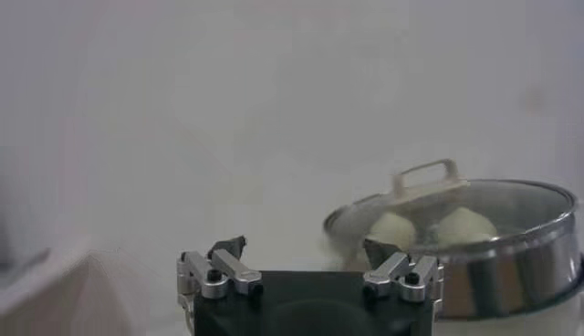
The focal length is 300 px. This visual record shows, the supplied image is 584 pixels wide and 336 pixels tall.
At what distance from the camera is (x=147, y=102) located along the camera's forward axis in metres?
0.667

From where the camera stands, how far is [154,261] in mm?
691

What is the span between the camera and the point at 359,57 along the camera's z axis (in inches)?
27.76

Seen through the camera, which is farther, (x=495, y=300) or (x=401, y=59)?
(x=401, y=59)

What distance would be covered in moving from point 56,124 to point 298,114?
0.536 metres

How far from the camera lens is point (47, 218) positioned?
0.661 meters

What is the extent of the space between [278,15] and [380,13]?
9.31 inches

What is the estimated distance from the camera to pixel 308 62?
2.287 feet

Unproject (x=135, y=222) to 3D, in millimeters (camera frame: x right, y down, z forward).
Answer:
(-360, 120, 681)

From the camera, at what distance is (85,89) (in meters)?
0.653

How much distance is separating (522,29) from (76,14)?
1.022m

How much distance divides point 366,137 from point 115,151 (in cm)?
57.7

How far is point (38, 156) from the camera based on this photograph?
652 millimetres

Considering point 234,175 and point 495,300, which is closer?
point 495,300

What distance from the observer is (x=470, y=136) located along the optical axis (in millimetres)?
725

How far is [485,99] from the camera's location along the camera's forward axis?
724mm

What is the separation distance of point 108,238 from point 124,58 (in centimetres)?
40.4

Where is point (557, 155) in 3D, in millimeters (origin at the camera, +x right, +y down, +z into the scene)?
(655, -34, 735)

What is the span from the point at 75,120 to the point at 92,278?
35.6 cm

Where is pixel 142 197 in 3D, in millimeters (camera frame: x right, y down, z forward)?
(-342, 64, 679)
